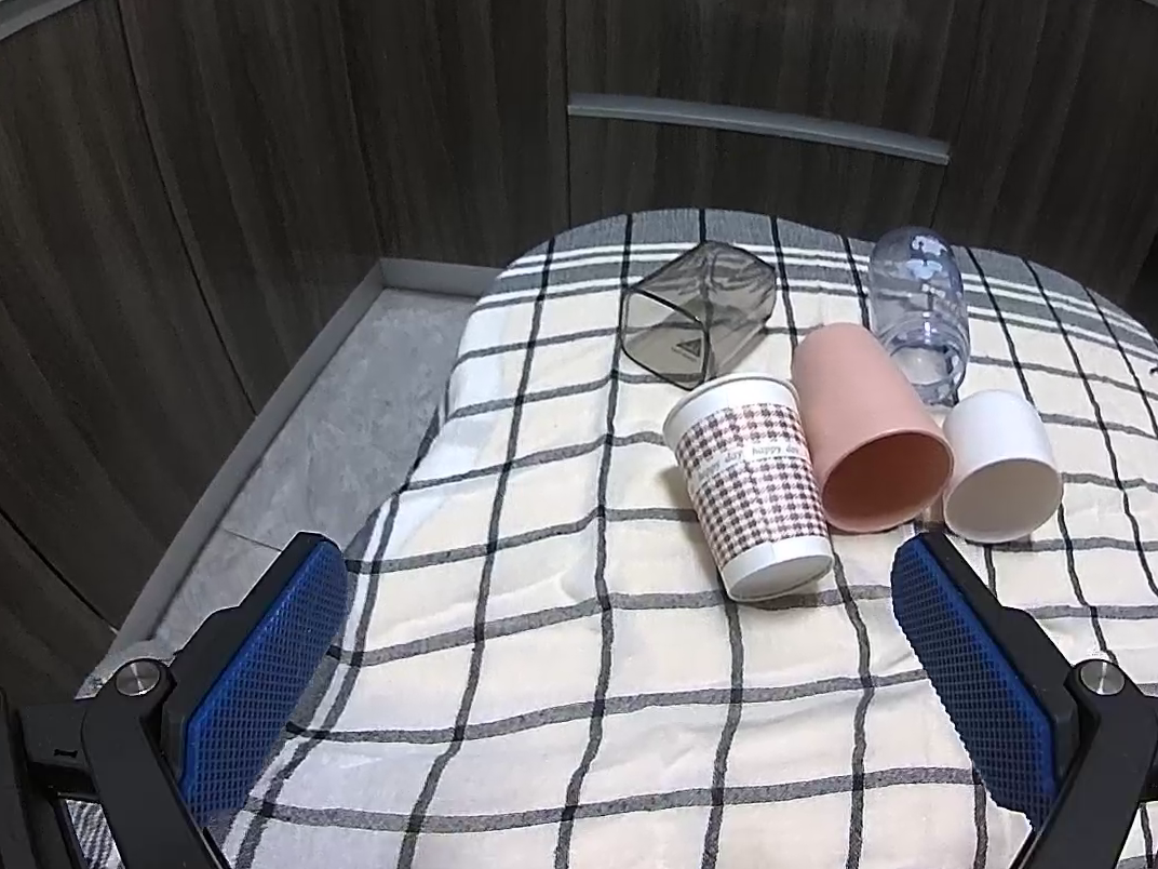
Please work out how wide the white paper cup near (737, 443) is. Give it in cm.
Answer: 5.9 centimetres
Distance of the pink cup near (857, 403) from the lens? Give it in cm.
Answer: 31.8 centimetres
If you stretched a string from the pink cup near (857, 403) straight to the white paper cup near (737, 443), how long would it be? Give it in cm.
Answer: 6.9 centimetres
